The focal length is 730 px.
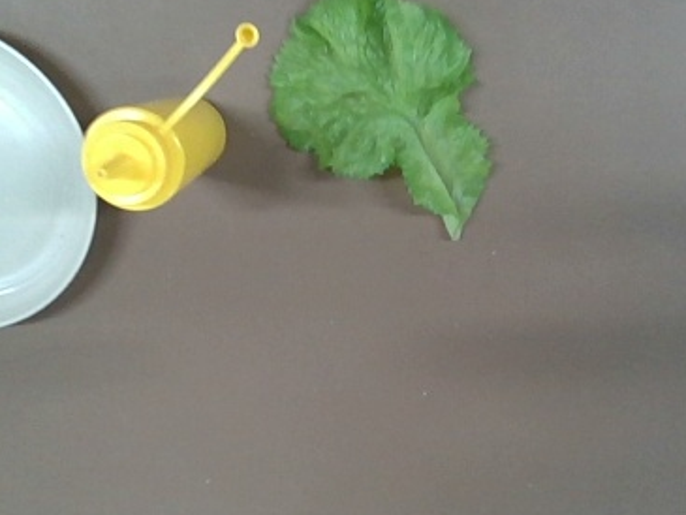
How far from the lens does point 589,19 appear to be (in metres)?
0.443

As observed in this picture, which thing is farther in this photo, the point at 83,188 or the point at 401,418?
the point at 401,418

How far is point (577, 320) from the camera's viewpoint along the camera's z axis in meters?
0.493

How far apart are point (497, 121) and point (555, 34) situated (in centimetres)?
6.1

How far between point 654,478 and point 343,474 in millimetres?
227

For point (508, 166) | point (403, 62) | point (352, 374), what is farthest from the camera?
point (352, 374)

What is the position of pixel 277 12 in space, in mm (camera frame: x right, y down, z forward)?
(-40, -149, 446)

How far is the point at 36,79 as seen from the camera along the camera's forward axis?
0.438 meters

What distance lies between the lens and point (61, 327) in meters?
0.504

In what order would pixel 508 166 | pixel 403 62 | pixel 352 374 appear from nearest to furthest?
pixel 403 62 → pixel 508 166 → pixel 352 374

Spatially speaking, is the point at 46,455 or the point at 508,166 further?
the point at 46,455

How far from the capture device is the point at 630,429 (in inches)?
20.22

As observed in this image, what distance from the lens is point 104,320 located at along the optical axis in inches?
19.75

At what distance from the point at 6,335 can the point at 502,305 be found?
0.346 m

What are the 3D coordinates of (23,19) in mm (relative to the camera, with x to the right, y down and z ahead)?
(-198, -147, 450)

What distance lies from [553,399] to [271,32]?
310 mm

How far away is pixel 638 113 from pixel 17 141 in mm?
393

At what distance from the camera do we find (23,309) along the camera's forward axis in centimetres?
48.1

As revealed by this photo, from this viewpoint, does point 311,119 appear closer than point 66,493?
Yes

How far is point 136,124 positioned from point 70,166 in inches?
6.44

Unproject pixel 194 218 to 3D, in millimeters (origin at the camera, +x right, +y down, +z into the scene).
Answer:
(-98, -25, 481)

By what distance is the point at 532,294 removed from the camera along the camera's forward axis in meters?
0.489

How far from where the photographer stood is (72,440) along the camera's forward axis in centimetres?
52.7
